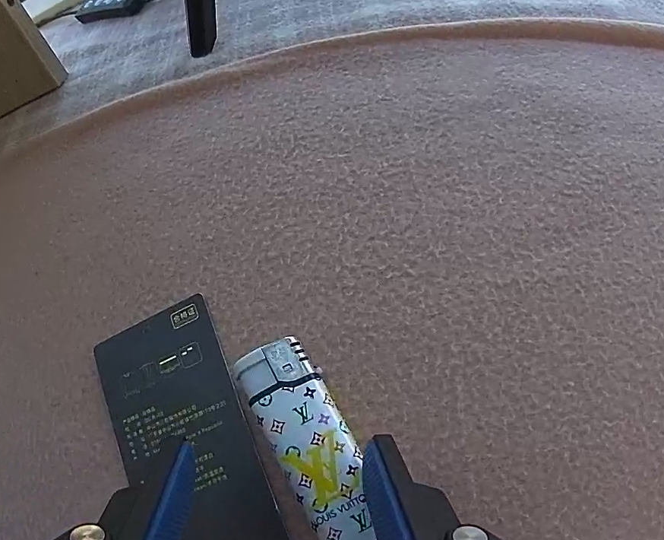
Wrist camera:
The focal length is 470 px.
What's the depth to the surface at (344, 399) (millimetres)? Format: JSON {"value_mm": 140}
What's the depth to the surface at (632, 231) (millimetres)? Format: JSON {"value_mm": 143}
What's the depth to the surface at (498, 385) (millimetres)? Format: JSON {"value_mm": 132}
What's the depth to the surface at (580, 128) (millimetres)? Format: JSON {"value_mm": 164}
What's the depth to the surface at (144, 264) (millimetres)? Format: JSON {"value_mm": 178}
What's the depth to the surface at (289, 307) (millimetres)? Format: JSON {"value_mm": 157}
